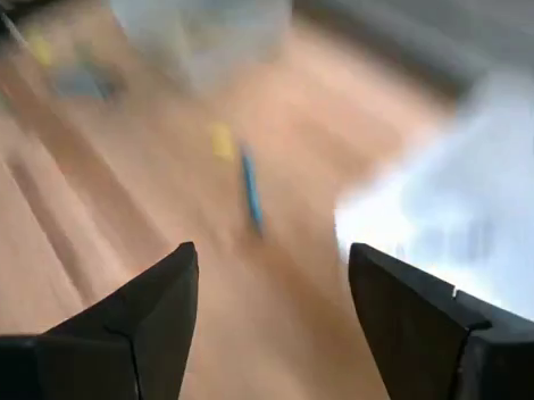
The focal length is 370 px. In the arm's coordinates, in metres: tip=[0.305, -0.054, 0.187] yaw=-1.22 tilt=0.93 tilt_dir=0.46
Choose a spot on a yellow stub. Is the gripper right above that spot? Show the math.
Yellow stub: at (223, 144)
Spot straight below the gripper: (297, 359)
Offset right in the picture ≈ -0.062 m
Offset up in the picture ≈ 0.209 m
Picture right, in the arm's axes = (cos(yaw), sin(yaw)) = (cos(-1.22), sin(-1.22)) = (0.344, -0.939)
Picture up, in the arm's axes = (-sin(yaw), cos(yaw)) = (0.939, 0.344)
Move = offset right × picture right + offset up × picture up = -0.062 × (0.344, -0.939) + 0.209 × (0.939, 0.344) = (0.175, 0.130) m
Goal = tip + move = (0.305, -0.054) + (0.175, 0.130) = (0.480, 0.076) m
Length of the move = √(0.175² + 0.130²) = 0.218 m
Lined up (within 0.02 m)? 0.218 ≥ 0.02, so no
